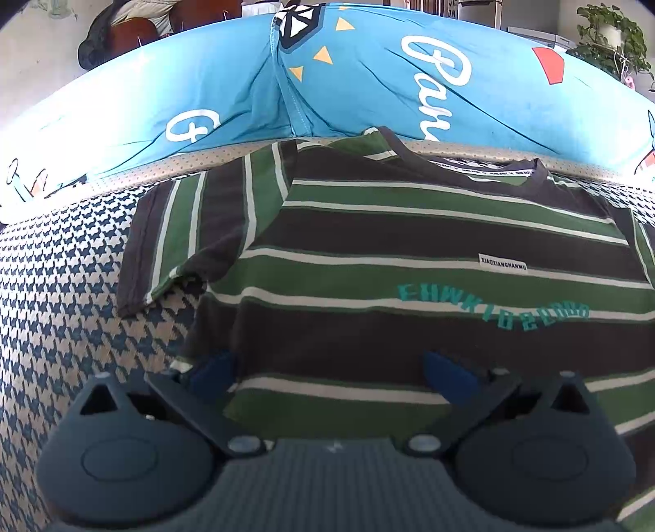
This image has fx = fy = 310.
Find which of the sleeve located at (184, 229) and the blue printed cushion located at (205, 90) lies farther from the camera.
Of the sleeve located at (184, 229) and the blue printed cushion located at (205, 90), the one farther from the camera is the blue printed cushion.
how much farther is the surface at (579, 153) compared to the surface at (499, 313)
In this image, the surface at (579, 153) is behind the surface at (499, 313) by roughly 141mm.
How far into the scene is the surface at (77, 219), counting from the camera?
The camera sees the surface at (77, 219) at a depth of 268mm.
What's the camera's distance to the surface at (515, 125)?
The estimated depth of the surface at (515, 125) from the camera is 299mm.
